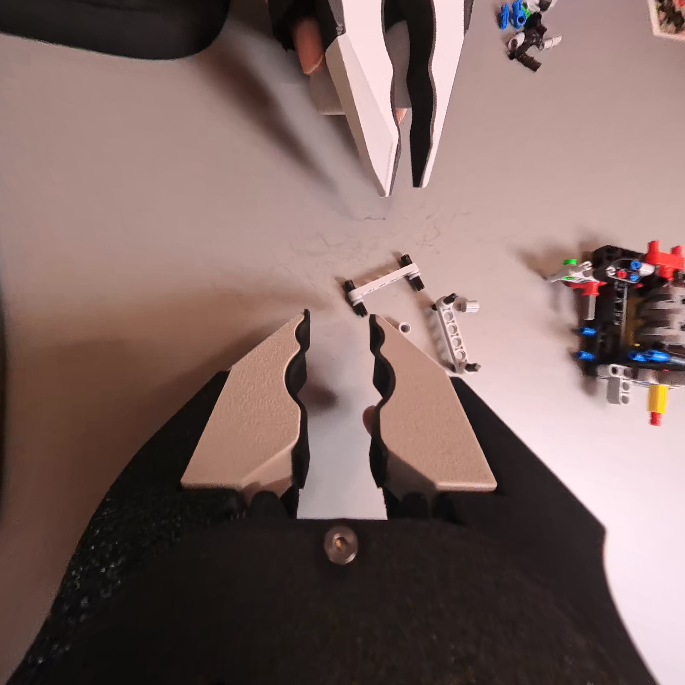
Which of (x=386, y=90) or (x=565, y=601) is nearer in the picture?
(x=565, y=601)

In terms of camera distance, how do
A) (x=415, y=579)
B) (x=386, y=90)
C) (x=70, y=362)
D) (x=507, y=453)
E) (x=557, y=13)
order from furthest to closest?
(x=557, y=13) > (x=70, y=362) > (x=386, y=90) > (x=507, y=453) > (x=415, y=579)

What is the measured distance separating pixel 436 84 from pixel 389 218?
6.7cm

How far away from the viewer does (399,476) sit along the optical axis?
0.070m

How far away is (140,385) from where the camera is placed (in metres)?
0.155

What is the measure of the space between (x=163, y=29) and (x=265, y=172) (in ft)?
0.324

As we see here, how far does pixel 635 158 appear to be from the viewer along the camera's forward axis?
8.54 inches

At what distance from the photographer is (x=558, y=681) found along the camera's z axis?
1.44 inches

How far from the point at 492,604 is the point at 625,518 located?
215 millimetres

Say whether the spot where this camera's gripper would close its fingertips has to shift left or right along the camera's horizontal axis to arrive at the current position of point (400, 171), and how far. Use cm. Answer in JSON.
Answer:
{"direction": "right", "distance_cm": 3.9}

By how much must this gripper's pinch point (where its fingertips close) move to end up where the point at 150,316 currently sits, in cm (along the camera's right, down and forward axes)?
(-10.7, 0.0, 0.8)

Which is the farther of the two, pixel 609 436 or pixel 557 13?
pixel 557 13

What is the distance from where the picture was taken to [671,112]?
0.227 m

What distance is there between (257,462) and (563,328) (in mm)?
210

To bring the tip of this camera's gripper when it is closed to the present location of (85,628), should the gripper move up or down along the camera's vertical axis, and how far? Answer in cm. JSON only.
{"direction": "down", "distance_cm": 5.7}

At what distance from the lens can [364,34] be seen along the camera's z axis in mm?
116

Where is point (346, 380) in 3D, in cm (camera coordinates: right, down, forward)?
(0.3, 2.2, 16.9)

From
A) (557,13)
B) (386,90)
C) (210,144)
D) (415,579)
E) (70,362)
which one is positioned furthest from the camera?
(557,13)

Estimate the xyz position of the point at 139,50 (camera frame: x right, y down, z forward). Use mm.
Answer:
(-124, -178, 175)

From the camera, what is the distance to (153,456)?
68mm

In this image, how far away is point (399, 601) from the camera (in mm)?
43

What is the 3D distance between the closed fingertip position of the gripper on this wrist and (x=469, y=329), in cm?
8.6

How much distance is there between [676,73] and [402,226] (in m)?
0.278

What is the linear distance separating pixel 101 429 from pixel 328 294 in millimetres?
141

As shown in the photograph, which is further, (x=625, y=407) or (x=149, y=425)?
(x=625, y=407)

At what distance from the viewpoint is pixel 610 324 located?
180 mm

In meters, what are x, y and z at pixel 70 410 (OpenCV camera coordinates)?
(-0.141, 0.035, 0.149)
